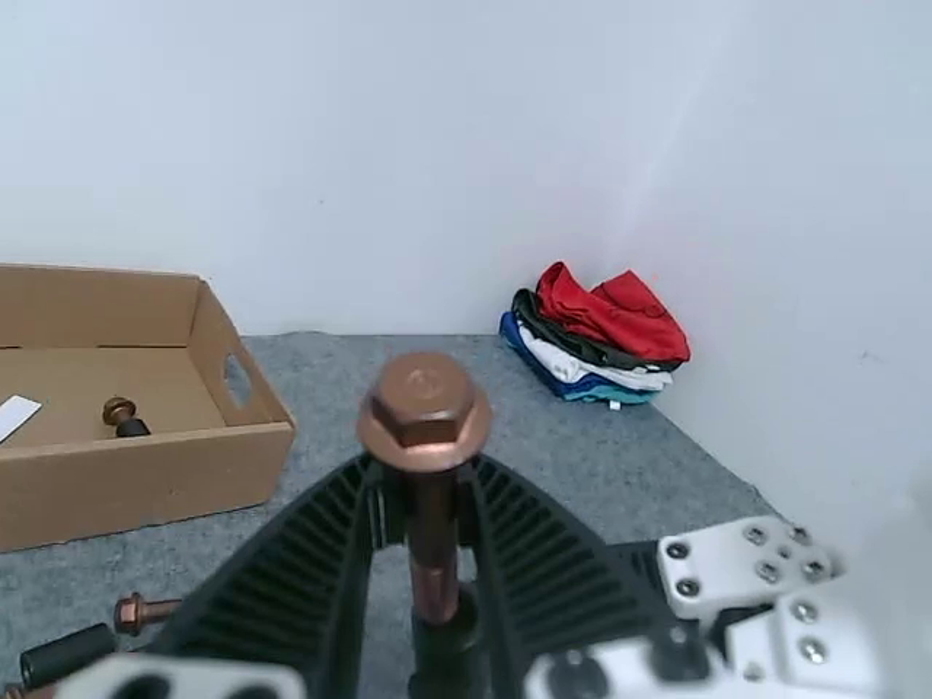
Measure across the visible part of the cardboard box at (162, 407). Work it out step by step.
True size: about 16.0 cm
Endpoints: (41, 407), (284, 407)
Apparent size = 284 - 41 = 243 px
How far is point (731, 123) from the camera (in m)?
0.723
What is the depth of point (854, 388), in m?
0.645
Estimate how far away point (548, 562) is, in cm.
9.5
